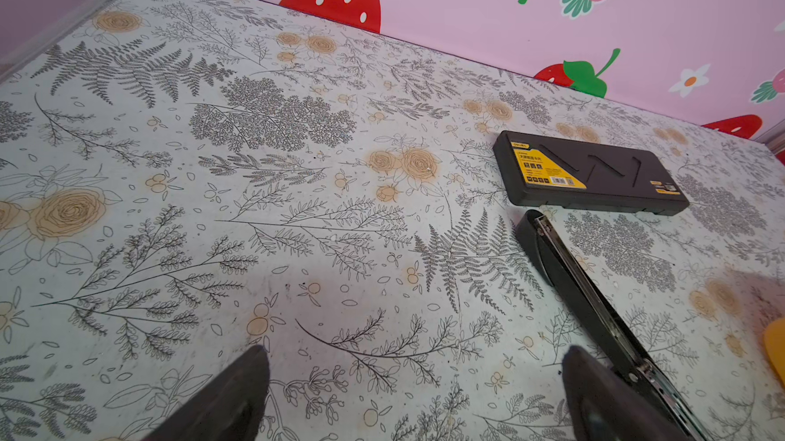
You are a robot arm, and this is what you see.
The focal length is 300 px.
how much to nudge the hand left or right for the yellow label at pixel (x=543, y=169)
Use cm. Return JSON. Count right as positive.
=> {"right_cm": 15}
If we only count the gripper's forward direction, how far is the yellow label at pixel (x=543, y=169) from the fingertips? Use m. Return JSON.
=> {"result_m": 0.25}
